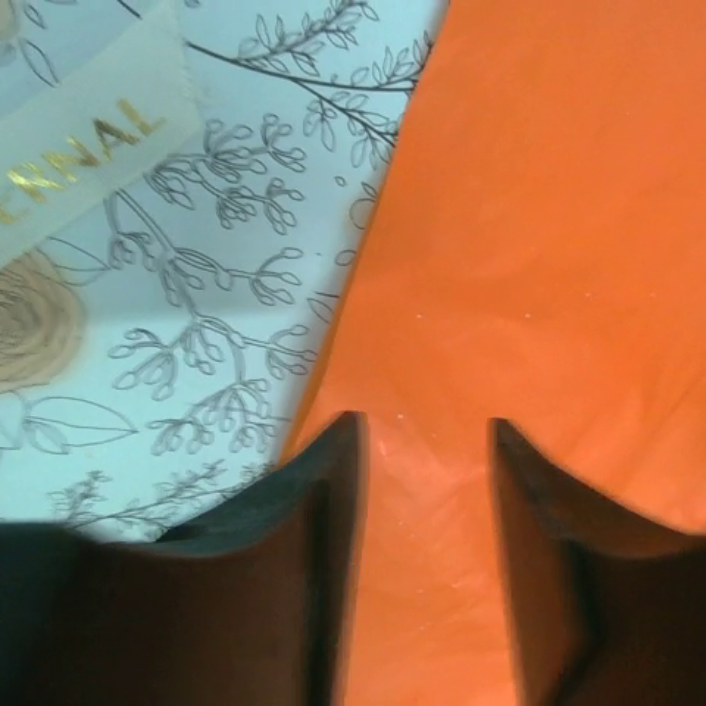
Is the robot's tool lined up with the orange paper at (630, 250), allowing 30 mm of error? Answer yes or no. Answer: No.
how far forward along the gripper's pointing direction is the orange paper at (630, 250) relative to the finger tips
Give it in millimetres. Answer: 87 mm forward.
